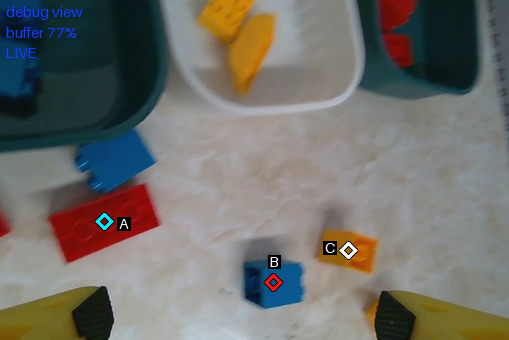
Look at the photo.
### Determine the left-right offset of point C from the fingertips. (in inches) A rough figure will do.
Roughly 4 in to the right.

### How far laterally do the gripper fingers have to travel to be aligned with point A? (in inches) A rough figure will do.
4 in to the left, more or less.

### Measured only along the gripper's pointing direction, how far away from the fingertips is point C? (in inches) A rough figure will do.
Approximately 7 in.

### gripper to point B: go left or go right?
Right!

